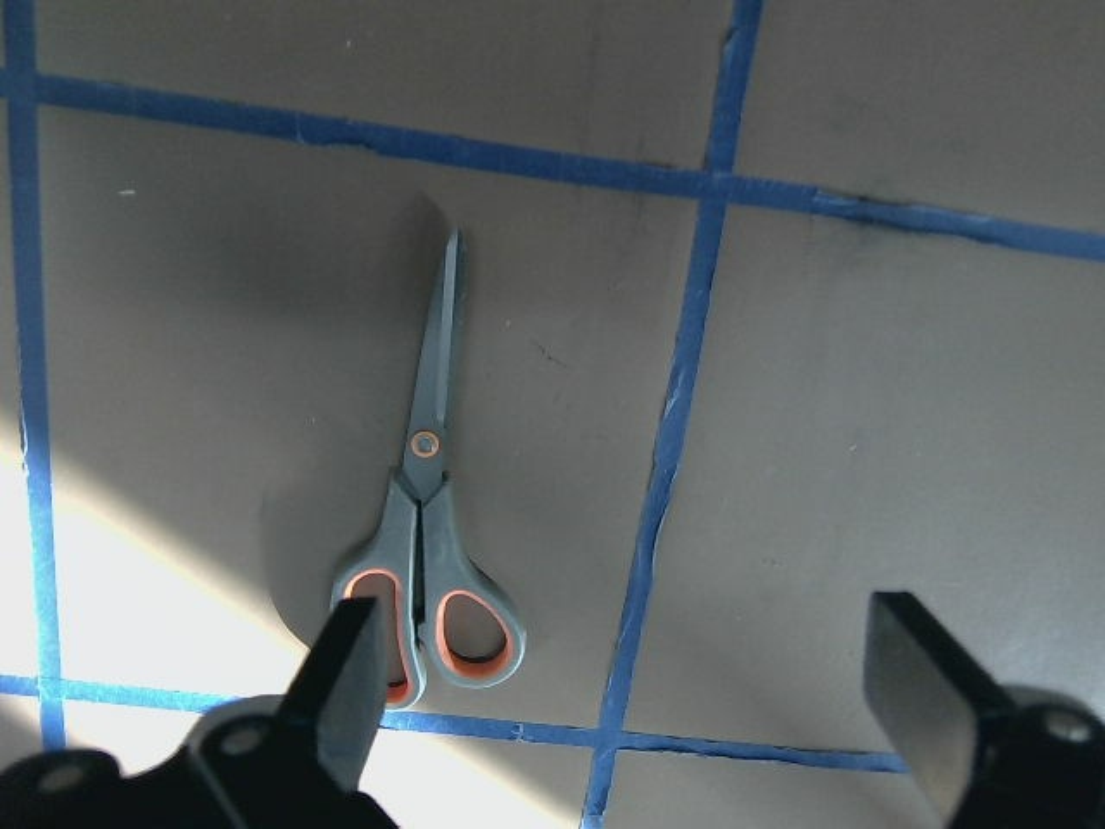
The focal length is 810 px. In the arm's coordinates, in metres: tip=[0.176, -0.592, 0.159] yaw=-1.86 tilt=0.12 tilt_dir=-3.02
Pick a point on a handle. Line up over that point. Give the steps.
Handle: at (454, 582)
Going straight down, the gripper lands at: (585, 385)
Error right in the picture ≈ -0.053 m
Error up in the picture ≈ -0.075 m
Picture right, in the arm's axes = (cos(yaw), sin(yaw)) = (cos(-1.86), sin(-1.86)) = (-0.285, -0.958)
Picture up, in the arm's axes = (-sin(yaw), cos(yaw)) = (0.958, -0.285)
Move = error right × picture right + error up × picture up = -0.053 × (-0.285, -0.958) + (-0.075) × (0.958, -0.285) = (-0.057, 0.072) m
Target = tip + move = (0.176, -0.592) + (-0.057, 0.072) = (0.119, -0.520) m
Distance to move = √((-0.057)² + 0.072²) = 0.092 m
Lined up to begin with (within 0.02 m)? 0.092 ≥ 0.02, so no
